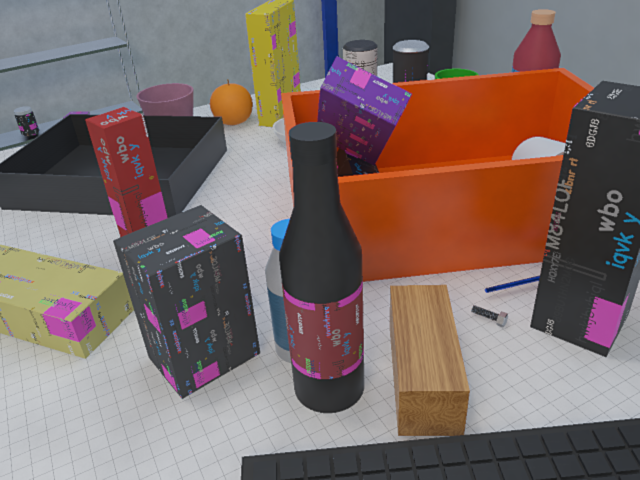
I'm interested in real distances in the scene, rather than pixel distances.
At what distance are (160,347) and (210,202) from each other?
325mm

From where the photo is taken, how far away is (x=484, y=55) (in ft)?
10.955

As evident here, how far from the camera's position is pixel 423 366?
436 mm

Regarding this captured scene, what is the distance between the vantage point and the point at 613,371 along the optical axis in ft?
1.596

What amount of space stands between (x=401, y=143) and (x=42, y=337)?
0.505 meters

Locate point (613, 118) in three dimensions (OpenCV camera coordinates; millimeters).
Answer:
(205, -85, 404)

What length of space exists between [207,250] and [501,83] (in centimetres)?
50.9

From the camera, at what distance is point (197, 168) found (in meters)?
0.790

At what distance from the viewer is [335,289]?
398 millimetres

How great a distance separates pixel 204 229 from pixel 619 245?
1.062ft

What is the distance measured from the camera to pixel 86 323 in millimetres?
526

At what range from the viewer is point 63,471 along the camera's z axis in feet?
1.427

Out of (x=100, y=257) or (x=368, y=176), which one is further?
(x=100, y=257)

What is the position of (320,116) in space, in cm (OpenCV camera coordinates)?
(0.1, -14.2, 66.4)

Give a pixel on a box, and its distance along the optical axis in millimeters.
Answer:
(273,57), 899 millimeters

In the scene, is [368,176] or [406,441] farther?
[368,176]

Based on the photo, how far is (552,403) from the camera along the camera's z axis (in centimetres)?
46.2

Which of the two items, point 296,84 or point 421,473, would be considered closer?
point 421,473
